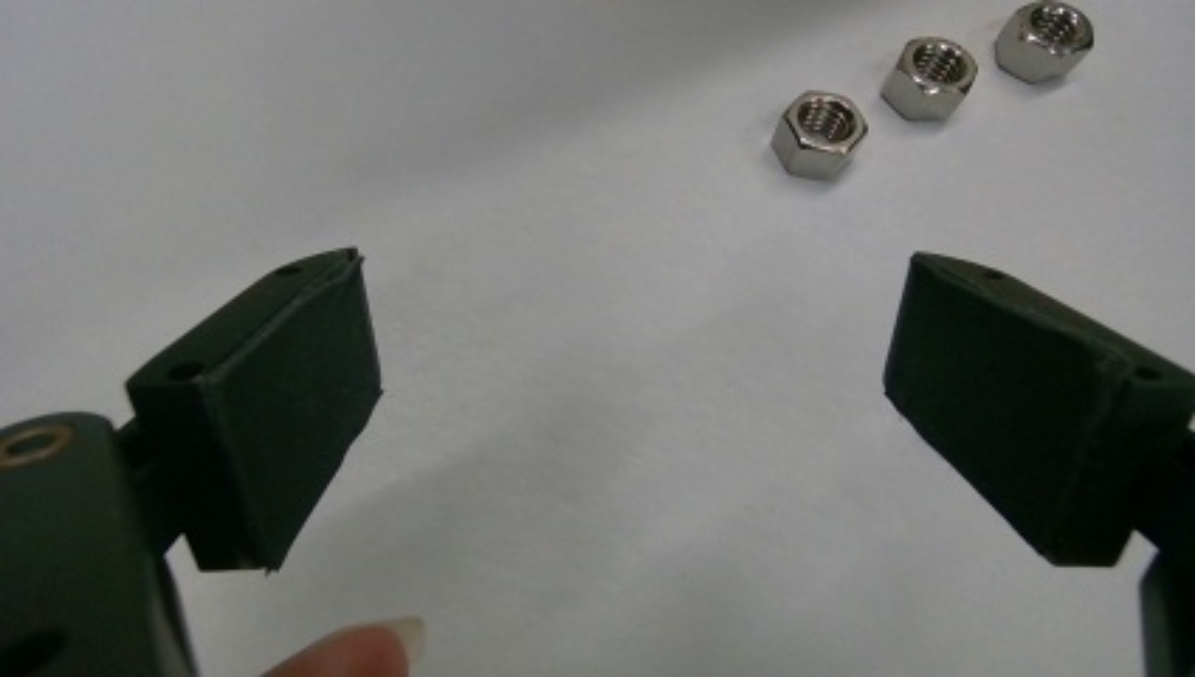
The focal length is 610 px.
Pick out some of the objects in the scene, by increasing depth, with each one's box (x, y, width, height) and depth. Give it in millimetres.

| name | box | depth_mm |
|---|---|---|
| silver metal hex nut | [772, 90, 96, 91] | 170 |
| silver metal hex nut | [882, 37, 96, 84] | 177 |
| silver metal hex nut | [995, 3, 99, 82] | 177 |

